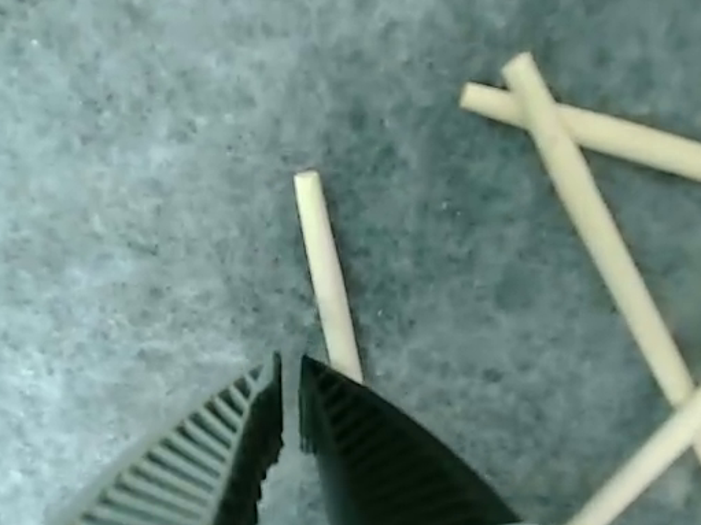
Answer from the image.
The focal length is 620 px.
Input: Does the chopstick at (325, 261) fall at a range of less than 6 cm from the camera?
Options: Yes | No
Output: No
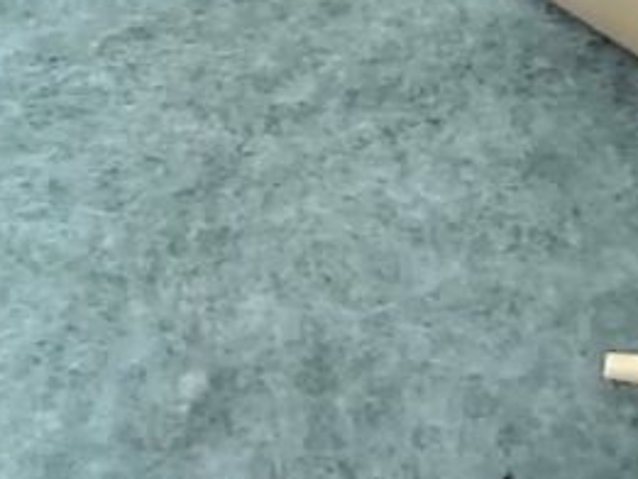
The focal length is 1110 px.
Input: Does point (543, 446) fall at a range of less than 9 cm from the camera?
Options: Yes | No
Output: No
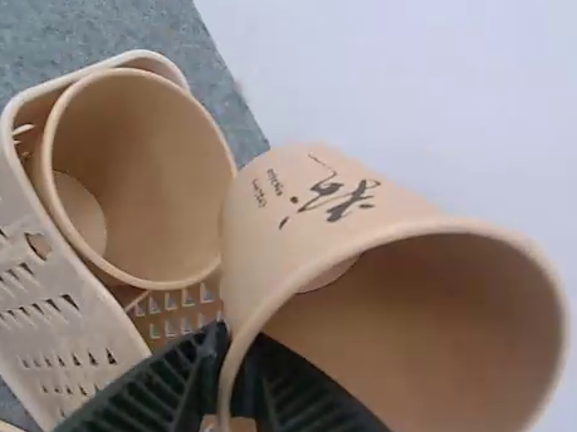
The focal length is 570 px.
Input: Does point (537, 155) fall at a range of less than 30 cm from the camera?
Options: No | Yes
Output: No
